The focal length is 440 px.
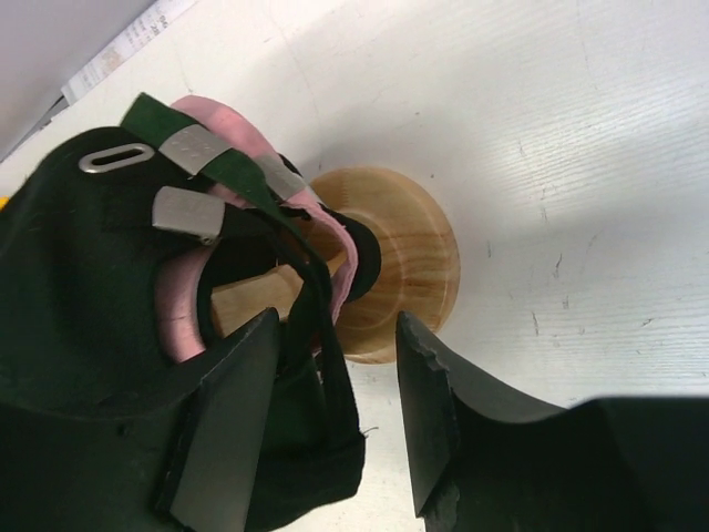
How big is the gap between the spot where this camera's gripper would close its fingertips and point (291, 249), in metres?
0.029

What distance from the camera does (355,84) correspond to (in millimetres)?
328

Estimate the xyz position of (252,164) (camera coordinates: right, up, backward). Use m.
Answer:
(-0.038, 0.040, -0.159)

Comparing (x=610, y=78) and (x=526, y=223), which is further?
(x=526, y=223)

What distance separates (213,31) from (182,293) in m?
0.349

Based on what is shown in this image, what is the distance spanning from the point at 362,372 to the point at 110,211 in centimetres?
28.0

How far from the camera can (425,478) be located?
9.1 cm

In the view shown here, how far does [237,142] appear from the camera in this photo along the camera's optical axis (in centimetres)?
16.9

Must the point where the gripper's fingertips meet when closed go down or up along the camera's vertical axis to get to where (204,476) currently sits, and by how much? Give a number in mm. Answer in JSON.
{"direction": "down", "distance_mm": 20}

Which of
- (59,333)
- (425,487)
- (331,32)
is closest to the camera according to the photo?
(425,487)

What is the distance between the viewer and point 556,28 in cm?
25.4

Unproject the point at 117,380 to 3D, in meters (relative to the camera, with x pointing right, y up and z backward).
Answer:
(-0.072, -0.033, -0.130)

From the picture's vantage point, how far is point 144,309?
0.129m

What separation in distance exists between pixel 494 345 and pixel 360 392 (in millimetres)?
131

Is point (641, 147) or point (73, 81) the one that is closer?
point (641, 147)

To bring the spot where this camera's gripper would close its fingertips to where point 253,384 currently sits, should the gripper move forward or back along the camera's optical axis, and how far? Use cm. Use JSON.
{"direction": "back", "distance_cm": 3.6}

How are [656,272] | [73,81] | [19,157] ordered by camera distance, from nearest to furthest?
[656,272]
[73,81]
[19,157]

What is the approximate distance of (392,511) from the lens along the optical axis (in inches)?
15.46

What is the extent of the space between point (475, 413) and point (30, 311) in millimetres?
136

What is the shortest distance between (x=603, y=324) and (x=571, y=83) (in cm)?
14.9

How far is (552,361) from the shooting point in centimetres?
29.3

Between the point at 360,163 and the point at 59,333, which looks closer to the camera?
the point at 59,333

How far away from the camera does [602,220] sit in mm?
261

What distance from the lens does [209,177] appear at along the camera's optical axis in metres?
0.150

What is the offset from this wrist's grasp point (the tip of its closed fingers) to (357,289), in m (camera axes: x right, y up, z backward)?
(0.007, 0.010, -0.025)

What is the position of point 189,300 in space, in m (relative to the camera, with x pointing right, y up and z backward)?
(-0.051, -0.009, -0.135)

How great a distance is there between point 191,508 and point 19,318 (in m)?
0.098
